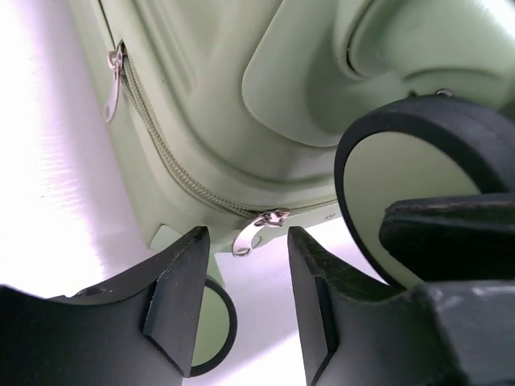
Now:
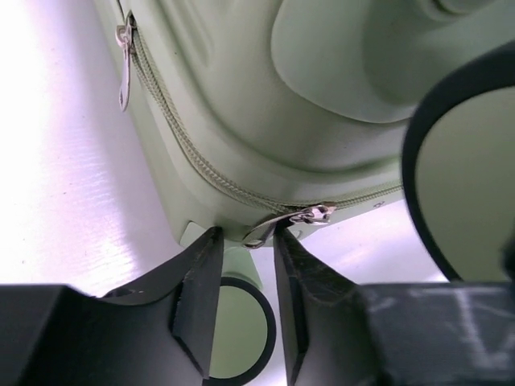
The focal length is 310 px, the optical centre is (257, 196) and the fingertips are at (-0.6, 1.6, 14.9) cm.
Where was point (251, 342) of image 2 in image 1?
[211, 337]
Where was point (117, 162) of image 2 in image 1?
[93, 168]
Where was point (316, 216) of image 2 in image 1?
[274, 220]
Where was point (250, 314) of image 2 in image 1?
[212, 310]
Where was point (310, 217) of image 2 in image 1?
[269, 220]
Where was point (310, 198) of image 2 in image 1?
[269, 204]
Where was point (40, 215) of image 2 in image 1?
[16, 216]
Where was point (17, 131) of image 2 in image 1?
out of view
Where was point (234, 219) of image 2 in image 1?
[205, 222]
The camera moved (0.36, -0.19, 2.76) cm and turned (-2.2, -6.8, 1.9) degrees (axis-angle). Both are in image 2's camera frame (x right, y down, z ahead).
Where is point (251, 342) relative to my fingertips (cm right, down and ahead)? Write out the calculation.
In image 1: (211, 337)
Lens distortion: too large to triangulate
Depth by eye ≈ 17.7 cm
Right of the camera = (x − centre x) × depth ÷ focal length = (251 − 257) × 17.7 ÷ 310 = -0.3 cm
Down from the camera = (y − centre y) × depth ÷ focal length = (342 − 196) × 17.7 ÷ 310 = 8.3 cm
Offset = (right, down, depth) − fingertips = (-0.3, 8.3, 17.7) − (-0.6, 1.6, 14.9) = (0.3, 6.7, 2.8) cm
Between the fingers? no
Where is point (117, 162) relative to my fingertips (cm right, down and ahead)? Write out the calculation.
In image 1: (93, 168)
Lens distortion: small
With the camera's turn undone = (93, 168) rotated by (2.2, 6.8, -1.9) degrees = (136, 162)
Disparity in x = 136 − 117 = 19 px
Pixels from centre = 136 − 257 = -121 px
Depth = (focal length × move right − pixels from centre × move ahead) ÷ disparity = (310 × 0.36 − (-121) × 2.76) ÷ 19 = (111.6 − (-333.96)) ÷ 19 = 445.56 ÷ 19 = 23.5 cm
Right of the camera = (x − centre x) × depth ÷ focal length = (117 − 257) × 23.5 ÷ 310 = -10.6 cm
Down from the camera = (y − centre y) × depth ÷ focal length = (162 − 196) × 23.5 ÷ 310 = -2.6 cm
Offset = (right, down, depth) − fingertips = (-10.6, -2.6, 23.5) − (-0.6, 1.6, 14.9) = (-10.0, -4.2, 8.6) cm
Between the fingers? no
